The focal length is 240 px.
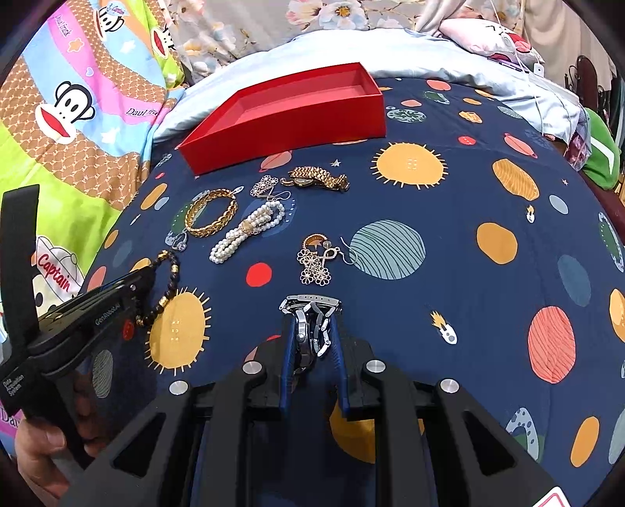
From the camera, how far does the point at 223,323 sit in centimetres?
14.9

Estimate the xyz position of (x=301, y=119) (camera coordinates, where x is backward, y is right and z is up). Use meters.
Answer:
(-0.215, -0.013, 0.145)

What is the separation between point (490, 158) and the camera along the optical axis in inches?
7.03

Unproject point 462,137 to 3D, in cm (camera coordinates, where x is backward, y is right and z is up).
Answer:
(-20.6, 16.5, 13.9)

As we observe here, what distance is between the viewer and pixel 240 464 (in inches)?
1.59

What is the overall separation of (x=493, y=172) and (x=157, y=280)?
0.326m

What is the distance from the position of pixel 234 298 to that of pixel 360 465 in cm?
12.9

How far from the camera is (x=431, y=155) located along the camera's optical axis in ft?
0.640

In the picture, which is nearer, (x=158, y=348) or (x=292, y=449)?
(x=292, y=449)

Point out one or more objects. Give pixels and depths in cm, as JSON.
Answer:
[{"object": "silver watch", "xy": [310, 312], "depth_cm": 13.4}, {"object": "beads", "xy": [166, 288], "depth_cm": 17.9}, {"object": "box", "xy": [289, 116], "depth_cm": 21.2}]

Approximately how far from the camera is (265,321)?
0.471 feet

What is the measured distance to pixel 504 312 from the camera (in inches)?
4.21

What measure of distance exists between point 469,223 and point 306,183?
0.135 meters

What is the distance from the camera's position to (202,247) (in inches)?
7.72

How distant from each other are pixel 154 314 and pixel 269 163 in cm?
19.0

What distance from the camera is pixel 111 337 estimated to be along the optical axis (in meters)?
0.163

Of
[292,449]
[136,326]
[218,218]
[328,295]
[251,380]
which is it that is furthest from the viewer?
[218,218]

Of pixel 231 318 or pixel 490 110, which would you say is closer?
pixel 231 318
